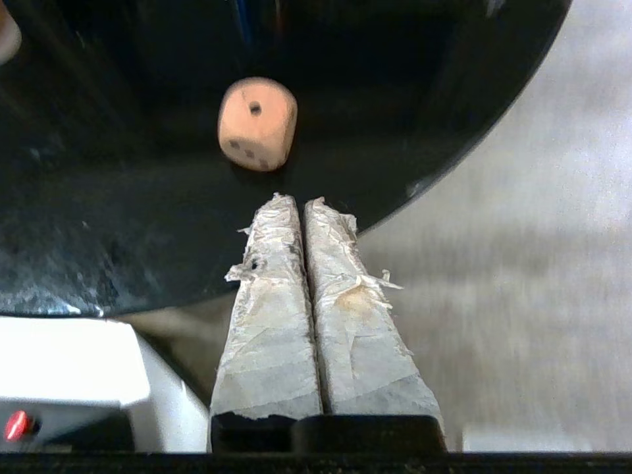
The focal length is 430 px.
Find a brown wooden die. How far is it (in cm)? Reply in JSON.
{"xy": [257, 122], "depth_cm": 28.4}
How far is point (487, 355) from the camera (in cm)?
65.0
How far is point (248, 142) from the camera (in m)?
0.289
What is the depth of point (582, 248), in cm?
66.1
